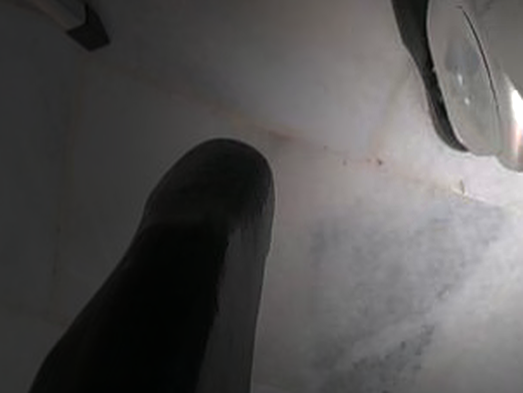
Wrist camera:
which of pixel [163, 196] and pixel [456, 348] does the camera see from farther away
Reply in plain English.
Farther: pixel [456, 348]

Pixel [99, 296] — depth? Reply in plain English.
About 7.1 cm.

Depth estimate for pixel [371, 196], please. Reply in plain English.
Roughly 60.9 cm from the viewpoint.

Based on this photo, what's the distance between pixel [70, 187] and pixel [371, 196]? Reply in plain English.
Straight line: 27.0 cm.

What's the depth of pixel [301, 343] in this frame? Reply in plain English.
Around 66.5 cm.

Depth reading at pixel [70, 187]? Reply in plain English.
65.1 cm from the camera.

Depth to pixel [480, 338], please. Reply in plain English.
63.5 cm from the camera.

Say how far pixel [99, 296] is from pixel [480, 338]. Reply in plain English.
It comes to 61.8 cm.

